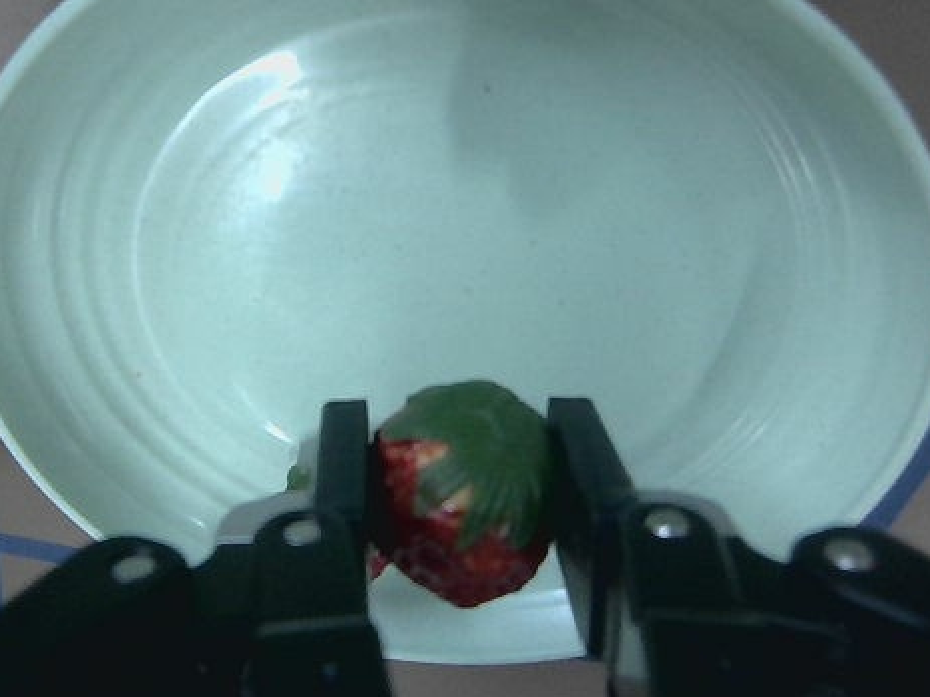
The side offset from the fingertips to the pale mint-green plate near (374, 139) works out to 16mm to the left.
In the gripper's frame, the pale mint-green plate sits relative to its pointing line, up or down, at 49mm up.
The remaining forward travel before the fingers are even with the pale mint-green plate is 33mm.
